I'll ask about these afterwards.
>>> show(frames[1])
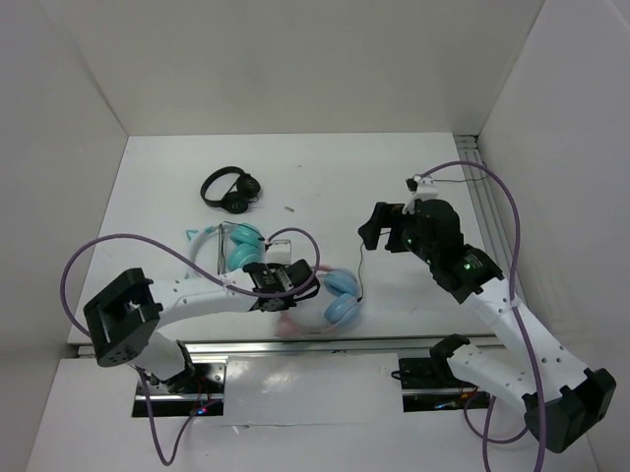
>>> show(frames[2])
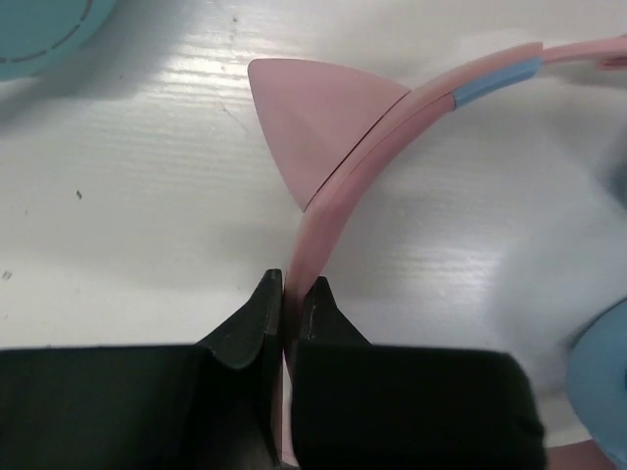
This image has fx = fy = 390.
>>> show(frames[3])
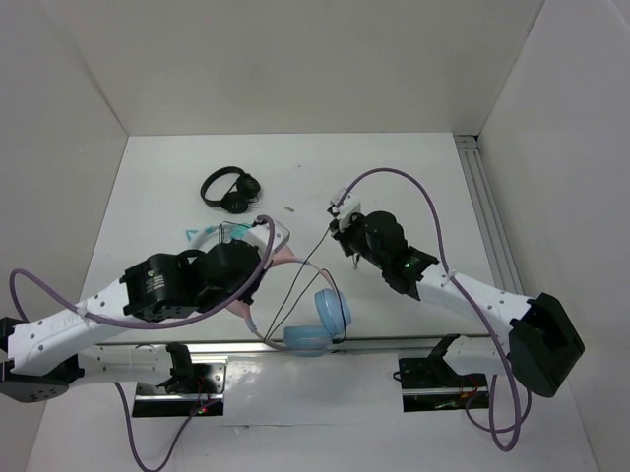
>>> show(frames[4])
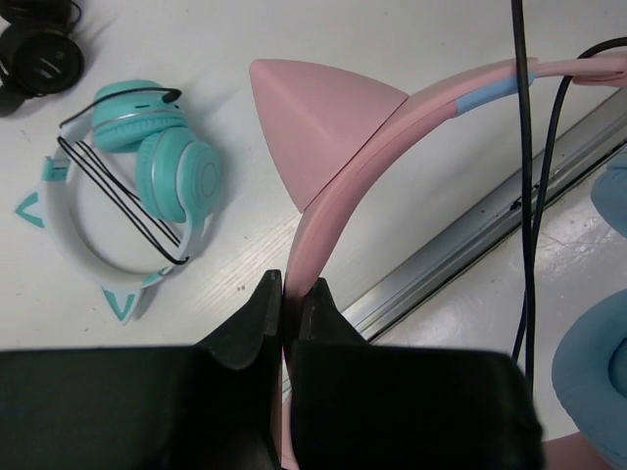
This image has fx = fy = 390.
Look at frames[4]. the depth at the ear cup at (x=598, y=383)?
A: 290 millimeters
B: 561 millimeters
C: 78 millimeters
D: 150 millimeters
D: 150 millimeters

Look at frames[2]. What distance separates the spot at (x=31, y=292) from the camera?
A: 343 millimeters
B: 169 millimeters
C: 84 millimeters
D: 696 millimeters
B: 169 millimeters

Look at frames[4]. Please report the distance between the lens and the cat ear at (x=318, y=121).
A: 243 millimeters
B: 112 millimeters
B: 112 millimeters

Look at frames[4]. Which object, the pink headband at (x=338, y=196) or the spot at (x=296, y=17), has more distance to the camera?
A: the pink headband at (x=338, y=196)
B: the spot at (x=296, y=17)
B: the spot at (x=296, y=17)

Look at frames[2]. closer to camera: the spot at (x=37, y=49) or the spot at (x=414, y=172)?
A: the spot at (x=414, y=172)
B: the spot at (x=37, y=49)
B: the spot at (x=37, y=49)

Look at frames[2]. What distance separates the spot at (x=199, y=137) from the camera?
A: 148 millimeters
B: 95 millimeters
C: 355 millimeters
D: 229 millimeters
A: 148 millimeters

